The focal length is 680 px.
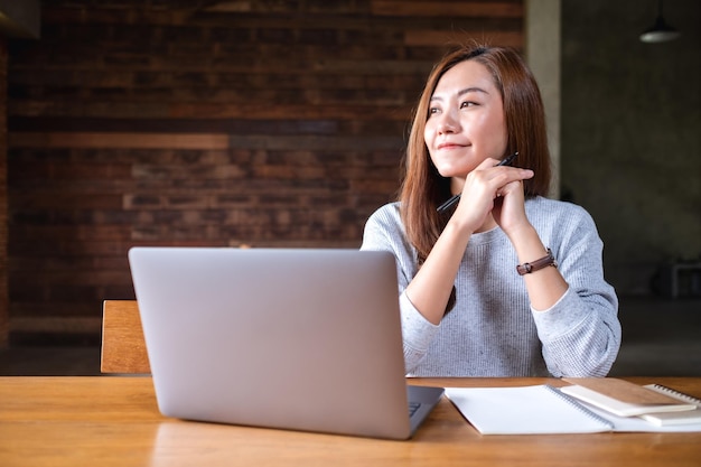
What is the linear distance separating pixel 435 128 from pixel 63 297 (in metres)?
4.87

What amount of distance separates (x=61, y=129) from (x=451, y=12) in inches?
133

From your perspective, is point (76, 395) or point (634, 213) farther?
point (634, 213)

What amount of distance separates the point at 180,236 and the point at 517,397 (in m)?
4.86

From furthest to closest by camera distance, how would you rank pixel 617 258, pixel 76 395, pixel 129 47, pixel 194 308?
pixel 617 258 → pixel 129 47 → pixel 76 395 → pixel 194 308

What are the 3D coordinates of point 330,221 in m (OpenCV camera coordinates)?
(-0.17, -0.10, 5.73)

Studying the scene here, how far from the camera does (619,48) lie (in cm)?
1101

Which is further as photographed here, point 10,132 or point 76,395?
point 10,132

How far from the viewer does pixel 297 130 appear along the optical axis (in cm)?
567

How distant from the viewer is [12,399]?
112cm

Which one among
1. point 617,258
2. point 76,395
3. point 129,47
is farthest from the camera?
point 617,258

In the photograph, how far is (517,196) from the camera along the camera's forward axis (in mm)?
1432

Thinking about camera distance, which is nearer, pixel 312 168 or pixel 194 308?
pixel 194 308

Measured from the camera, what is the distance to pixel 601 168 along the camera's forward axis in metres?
11.1

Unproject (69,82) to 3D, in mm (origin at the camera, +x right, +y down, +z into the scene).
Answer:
(-2283, -1230, 5523)

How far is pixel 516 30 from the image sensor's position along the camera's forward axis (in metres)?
5.65

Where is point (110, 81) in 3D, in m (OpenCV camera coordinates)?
(-1.96, -1.24, 5.54)

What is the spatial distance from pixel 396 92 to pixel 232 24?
1.47 meters

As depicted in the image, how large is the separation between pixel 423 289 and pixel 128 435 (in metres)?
0.65

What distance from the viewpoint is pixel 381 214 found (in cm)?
175

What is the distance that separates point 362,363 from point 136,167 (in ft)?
16.8

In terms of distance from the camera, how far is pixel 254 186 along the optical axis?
5684 millimetres

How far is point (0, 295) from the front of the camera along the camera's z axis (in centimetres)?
554
